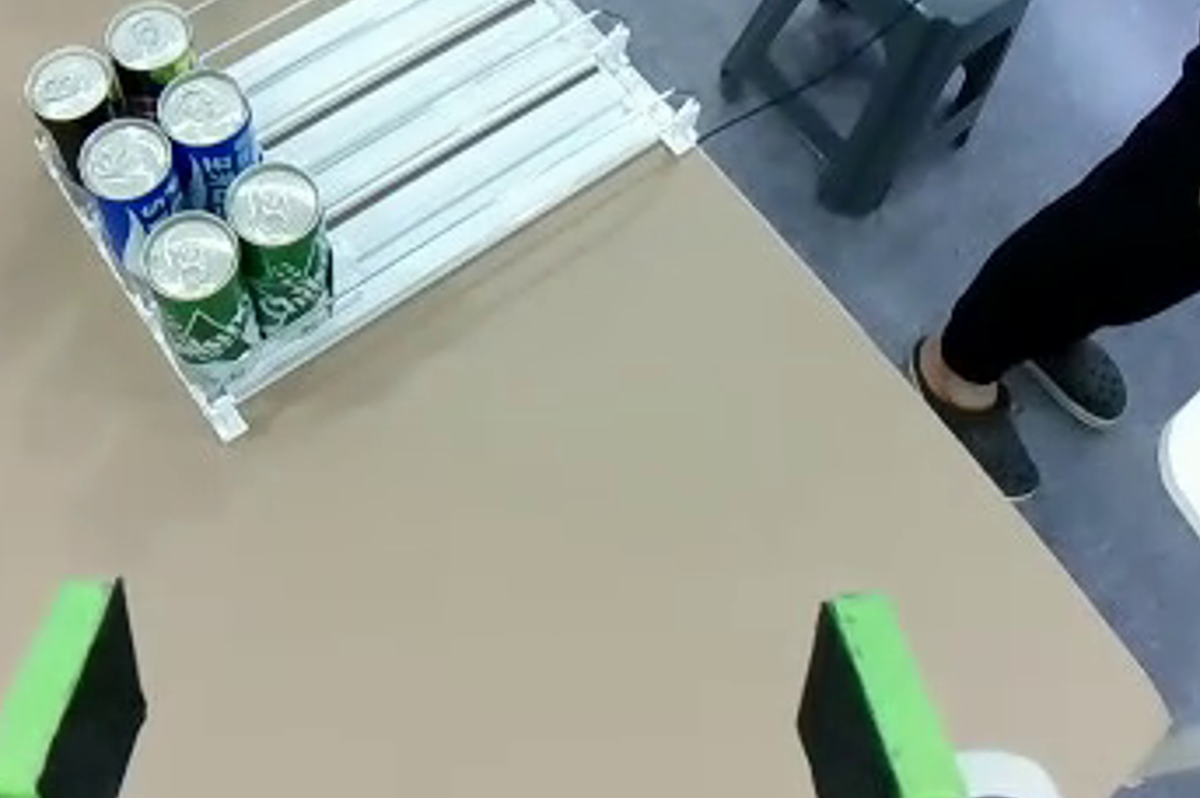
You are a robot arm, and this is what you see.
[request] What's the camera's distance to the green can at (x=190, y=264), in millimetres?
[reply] 648
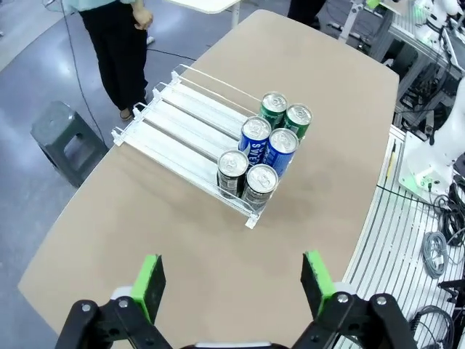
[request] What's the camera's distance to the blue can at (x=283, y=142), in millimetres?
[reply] 448
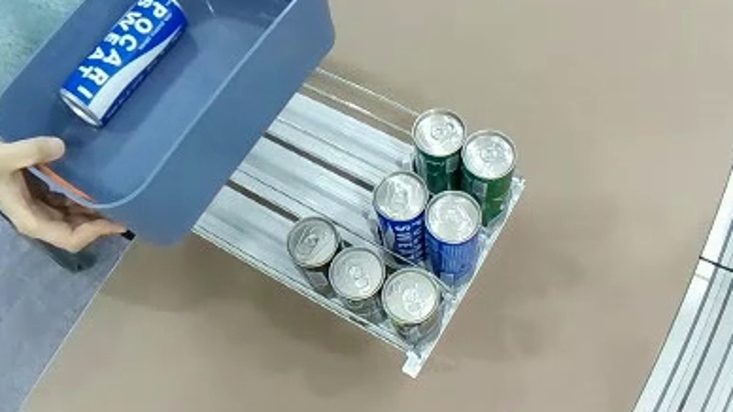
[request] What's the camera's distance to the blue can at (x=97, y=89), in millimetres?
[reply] 599
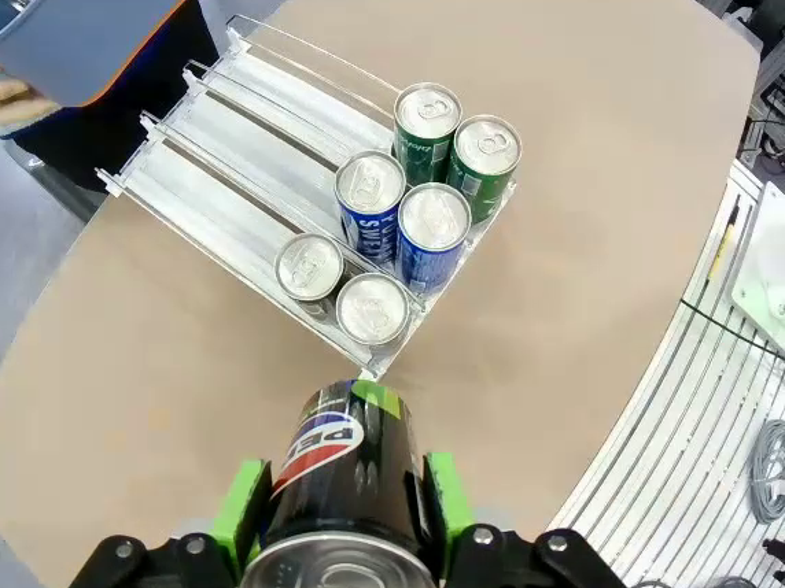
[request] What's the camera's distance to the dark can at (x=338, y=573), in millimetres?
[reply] 101
